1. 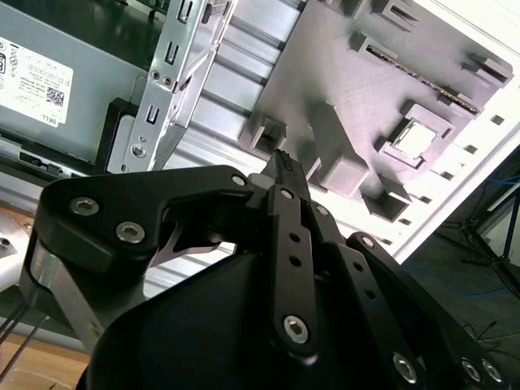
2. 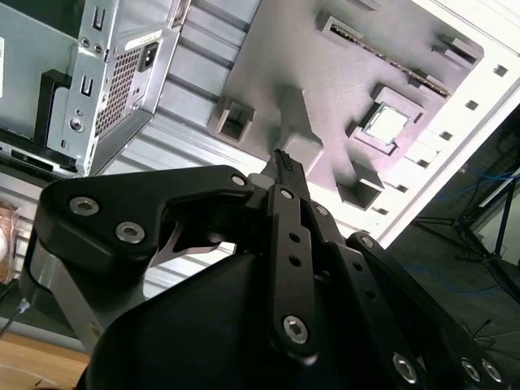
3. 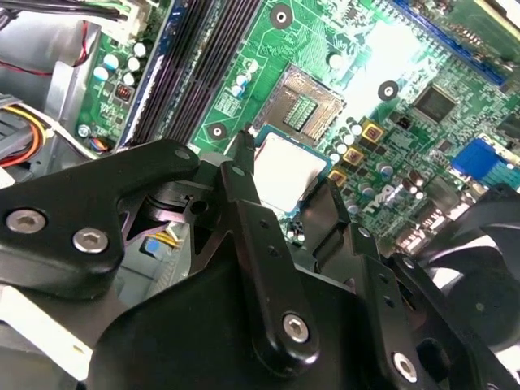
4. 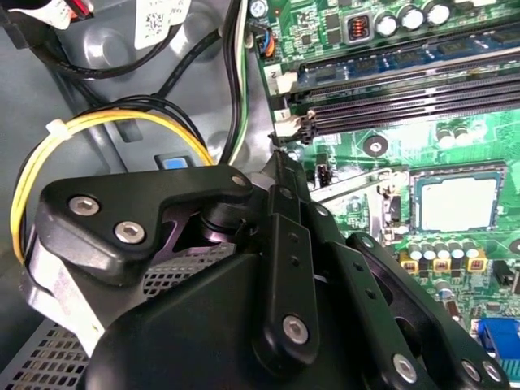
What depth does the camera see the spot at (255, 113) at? 17.3 centimeters
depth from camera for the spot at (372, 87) 14.7 centimeters
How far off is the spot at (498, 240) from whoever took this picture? 18.1 centimeters
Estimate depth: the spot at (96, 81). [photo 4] 18.3 centimeters
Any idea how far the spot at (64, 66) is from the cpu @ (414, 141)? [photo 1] 33.1 centimeters
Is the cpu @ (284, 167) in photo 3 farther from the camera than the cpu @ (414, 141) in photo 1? no
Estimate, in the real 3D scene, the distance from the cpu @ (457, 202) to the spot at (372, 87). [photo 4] 7.5 centimeters
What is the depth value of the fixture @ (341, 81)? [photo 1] 33.5 centimeters
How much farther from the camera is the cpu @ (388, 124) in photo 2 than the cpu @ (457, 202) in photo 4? 17.9 centimeters
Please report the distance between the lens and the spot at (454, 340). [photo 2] 8.7 centimeters
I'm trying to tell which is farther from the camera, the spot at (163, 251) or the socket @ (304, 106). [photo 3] the spot at (163, 251)
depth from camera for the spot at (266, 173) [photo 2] 16.2 centimeters
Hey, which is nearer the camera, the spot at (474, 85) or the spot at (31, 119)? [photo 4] the spot at (474, 85)
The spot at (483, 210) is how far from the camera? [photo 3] 16.3 centimeters
